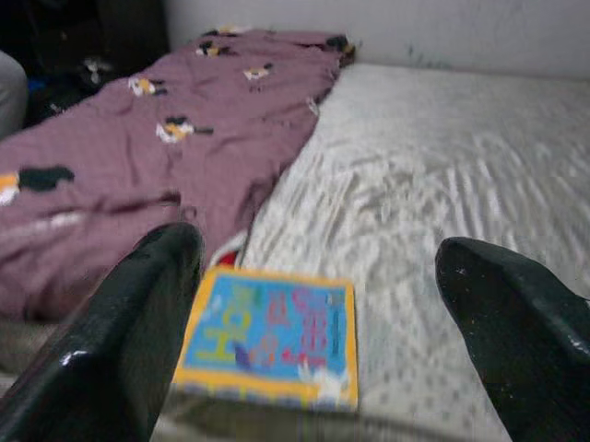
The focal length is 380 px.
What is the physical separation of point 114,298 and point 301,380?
340 millimetres

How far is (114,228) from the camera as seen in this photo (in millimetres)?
451

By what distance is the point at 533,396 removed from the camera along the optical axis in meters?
0.065

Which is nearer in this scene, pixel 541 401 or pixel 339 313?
pixel 541 401

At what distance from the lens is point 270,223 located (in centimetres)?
59.7

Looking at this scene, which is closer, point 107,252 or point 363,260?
point 107,252

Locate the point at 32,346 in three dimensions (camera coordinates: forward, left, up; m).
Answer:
(0.425, 0.302, -0.144)

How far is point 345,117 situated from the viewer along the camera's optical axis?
3.179 feet

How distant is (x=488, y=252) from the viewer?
84 mm

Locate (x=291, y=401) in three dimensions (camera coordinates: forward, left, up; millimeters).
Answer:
(351, 5, -170)

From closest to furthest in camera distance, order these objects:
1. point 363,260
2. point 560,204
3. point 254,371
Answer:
point 254,371 < point 363,260 < point 560,204

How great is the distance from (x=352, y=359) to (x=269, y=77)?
3.161 ft

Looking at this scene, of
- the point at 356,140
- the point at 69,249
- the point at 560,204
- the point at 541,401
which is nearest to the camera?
the point at 541,401

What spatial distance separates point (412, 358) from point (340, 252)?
183 millimetres

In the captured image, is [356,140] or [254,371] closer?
[254,371]

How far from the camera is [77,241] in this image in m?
0.431

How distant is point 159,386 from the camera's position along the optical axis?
7.4 centimetres

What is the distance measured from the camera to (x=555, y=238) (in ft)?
1.877

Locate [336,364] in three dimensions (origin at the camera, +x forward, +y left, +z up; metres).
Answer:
(0.384, -0.040, -0.148)

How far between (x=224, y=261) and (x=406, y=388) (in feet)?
0.891

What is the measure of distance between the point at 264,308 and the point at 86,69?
133.3 centimetres

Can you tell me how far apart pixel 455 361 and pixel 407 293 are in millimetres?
101

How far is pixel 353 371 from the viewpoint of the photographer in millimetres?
377
